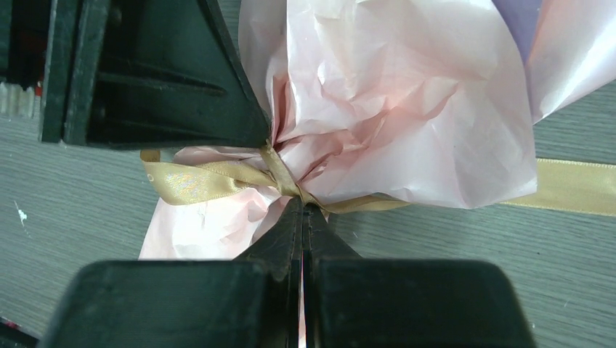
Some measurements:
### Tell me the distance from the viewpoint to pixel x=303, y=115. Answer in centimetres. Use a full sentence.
Looking through the camera, pixel x=303, y=115 is about 13.8 centimetres away.

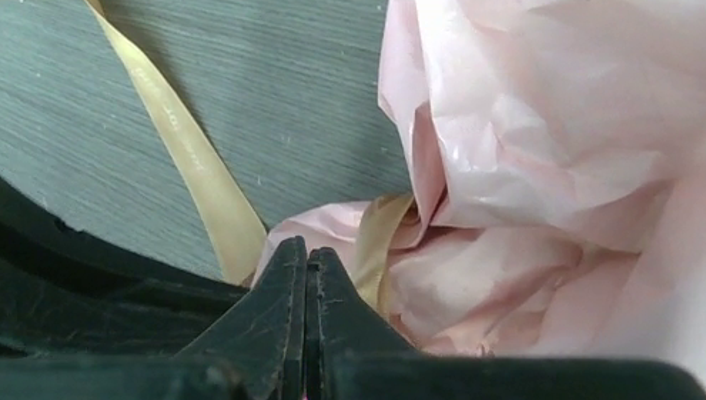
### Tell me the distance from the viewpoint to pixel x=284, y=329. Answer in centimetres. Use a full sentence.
Looking through the camera, pixel x=284, y=329 is about 9.2 centimetres away.

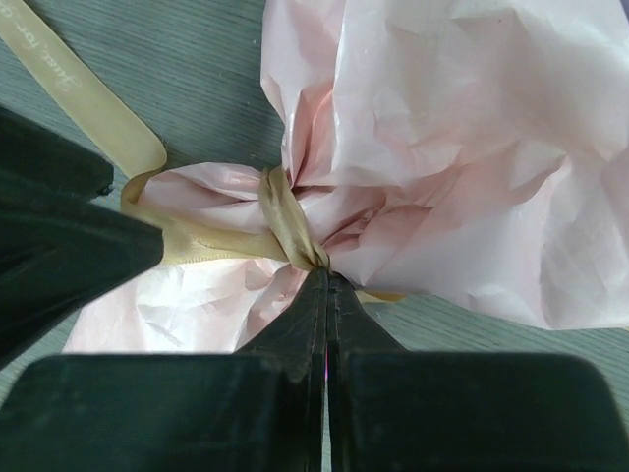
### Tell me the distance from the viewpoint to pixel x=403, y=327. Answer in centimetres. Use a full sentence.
Looking through the camera, pixel x=403, y=327 is about 19.2 centimetres away.

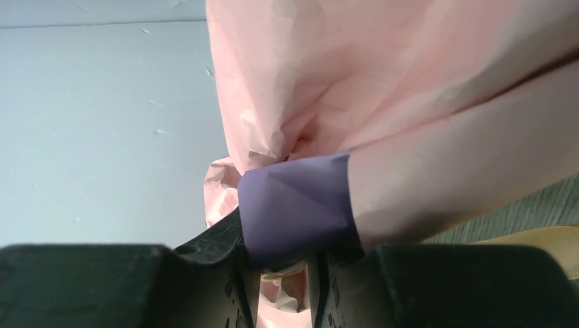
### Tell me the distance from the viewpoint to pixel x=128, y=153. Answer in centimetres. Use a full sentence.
Looking through the camera, pixel x=128, y=153 is about 40.3 centimetres away.

